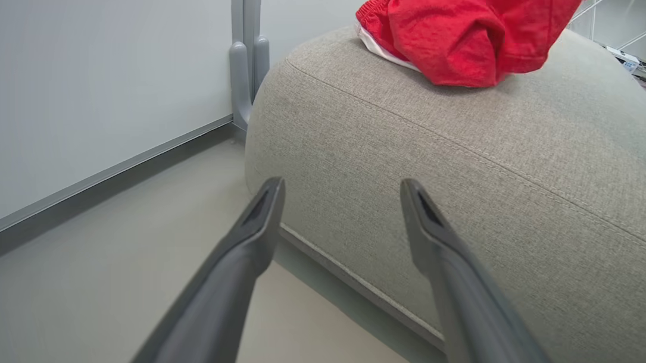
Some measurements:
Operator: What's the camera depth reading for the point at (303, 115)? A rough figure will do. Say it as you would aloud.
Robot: three hundred fourteen millimetres
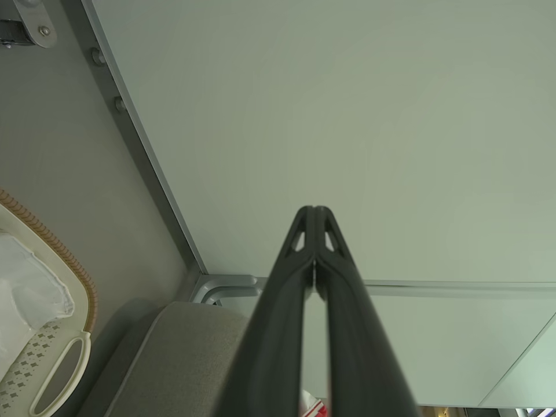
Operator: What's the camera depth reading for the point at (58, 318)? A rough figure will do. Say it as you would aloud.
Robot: four hundred thirty-one millimetres
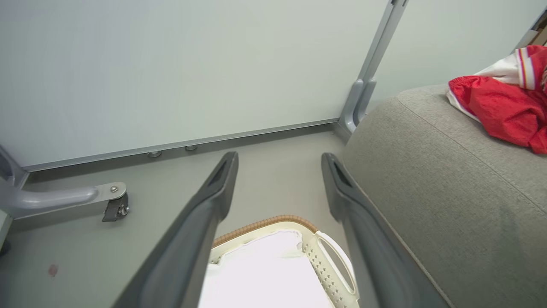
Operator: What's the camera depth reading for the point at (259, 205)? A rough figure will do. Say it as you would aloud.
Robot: five hundred sixty-two millimetres
